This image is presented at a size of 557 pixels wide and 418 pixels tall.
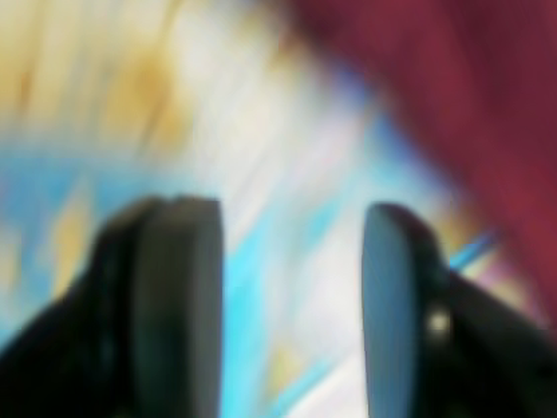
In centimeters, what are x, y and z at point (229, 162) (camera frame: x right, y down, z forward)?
(-1.2, -1.1, 18.2)

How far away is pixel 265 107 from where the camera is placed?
0.187m

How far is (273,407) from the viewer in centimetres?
17.7

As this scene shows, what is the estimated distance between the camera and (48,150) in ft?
0.556

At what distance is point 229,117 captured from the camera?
0.183 meters

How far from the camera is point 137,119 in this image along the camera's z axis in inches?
6.95

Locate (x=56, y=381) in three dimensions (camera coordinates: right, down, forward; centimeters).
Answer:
(-2.5, 1.9, 7.9)

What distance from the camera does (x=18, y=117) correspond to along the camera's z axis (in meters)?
0.169

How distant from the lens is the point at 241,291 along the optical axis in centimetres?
17.8

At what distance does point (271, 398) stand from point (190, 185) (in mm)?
55

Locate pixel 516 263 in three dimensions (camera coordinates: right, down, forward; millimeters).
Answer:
(66, 16, 204)

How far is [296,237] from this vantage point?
18.4 centimetres

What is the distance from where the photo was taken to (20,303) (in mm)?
163
